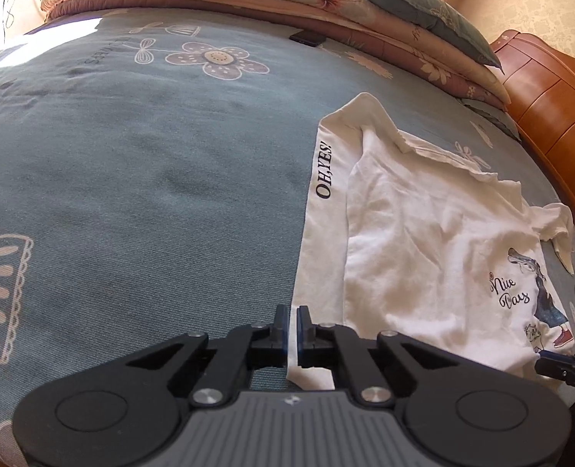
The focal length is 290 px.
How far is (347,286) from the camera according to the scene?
0.661 ft

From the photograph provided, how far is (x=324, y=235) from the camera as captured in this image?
23.8 centimetres

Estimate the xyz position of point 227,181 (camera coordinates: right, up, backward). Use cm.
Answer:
(-5.3, 4.6, -24.5)

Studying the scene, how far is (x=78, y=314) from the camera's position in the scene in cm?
14.5

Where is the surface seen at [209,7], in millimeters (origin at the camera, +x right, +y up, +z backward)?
(-247, 715, -666)

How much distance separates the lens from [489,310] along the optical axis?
0.250m

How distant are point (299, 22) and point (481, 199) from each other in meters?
0.760

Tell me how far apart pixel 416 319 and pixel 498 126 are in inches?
48.67

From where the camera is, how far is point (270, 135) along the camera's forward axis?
1.001ft

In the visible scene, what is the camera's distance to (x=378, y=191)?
256 mm

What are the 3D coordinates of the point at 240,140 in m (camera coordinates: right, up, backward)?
(-0.049, 0.097, -0.286)

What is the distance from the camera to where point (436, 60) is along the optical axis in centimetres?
82.9

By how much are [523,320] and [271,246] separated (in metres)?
0.329

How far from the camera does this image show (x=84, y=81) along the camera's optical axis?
0.286m

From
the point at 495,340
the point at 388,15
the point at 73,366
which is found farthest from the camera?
the point at 388,15

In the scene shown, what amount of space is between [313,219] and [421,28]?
3.226 ft

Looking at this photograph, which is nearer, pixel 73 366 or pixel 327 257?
pixel 73 366

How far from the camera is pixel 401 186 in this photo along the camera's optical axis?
1.005 ft

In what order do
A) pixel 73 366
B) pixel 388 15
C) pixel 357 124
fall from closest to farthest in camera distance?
pixel 73 366, pixel 357 124, pixel 388 15

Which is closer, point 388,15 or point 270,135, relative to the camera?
point 270,135

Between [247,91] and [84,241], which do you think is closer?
[84,241]

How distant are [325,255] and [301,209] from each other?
50 mm

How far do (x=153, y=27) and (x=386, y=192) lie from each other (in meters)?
0.629
